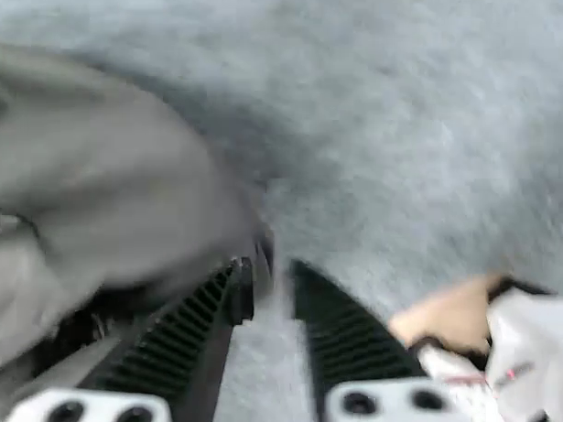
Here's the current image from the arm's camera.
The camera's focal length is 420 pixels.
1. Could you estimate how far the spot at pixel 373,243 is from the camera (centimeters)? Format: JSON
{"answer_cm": 22.4}
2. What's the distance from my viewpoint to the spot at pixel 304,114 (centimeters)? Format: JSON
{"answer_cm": 20.7}
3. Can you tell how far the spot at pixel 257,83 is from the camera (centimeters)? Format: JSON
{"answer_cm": 20.2}
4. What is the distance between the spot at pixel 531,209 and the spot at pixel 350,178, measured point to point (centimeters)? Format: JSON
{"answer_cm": 9.5}
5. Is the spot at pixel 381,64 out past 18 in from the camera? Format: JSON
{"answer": false}
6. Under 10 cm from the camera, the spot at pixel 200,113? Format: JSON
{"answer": false}
